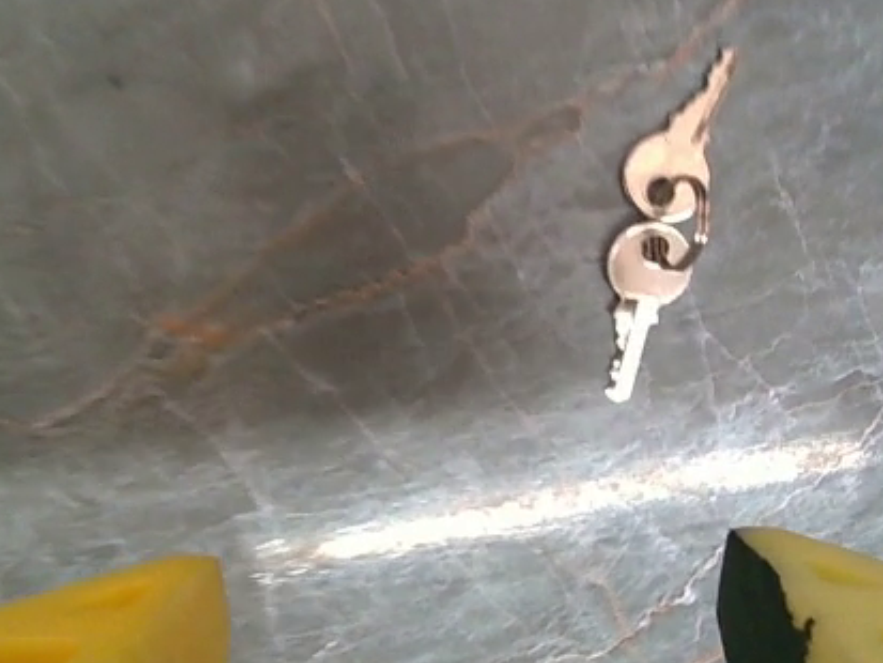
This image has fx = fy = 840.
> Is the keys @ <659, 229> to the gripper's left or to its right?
right
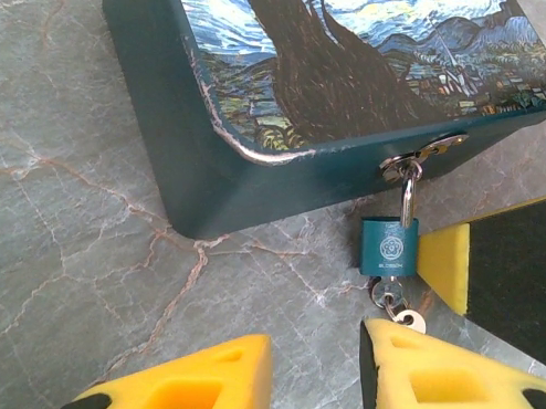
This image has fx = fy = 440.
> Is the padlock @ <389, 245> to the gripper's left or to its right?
right
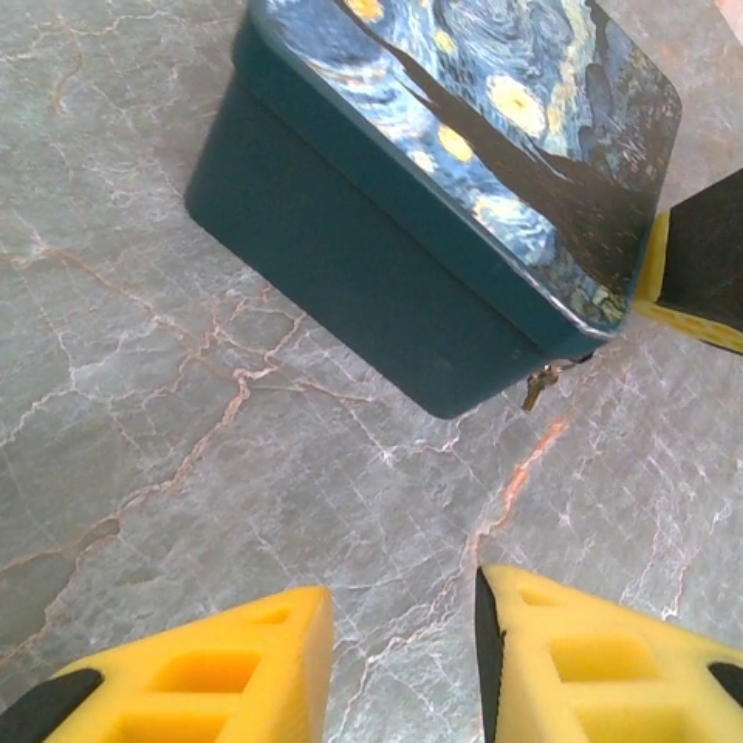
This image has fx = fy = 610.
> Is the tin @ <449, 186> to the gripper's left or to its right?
right
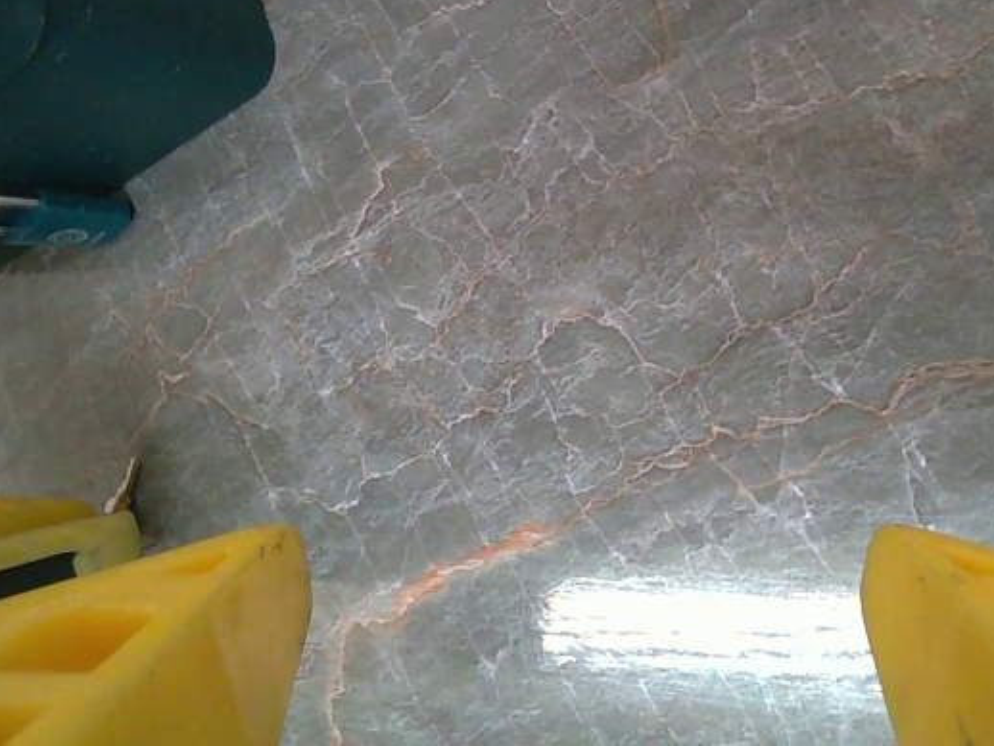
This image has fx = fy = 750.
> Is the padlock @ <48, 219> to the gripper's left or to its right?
left
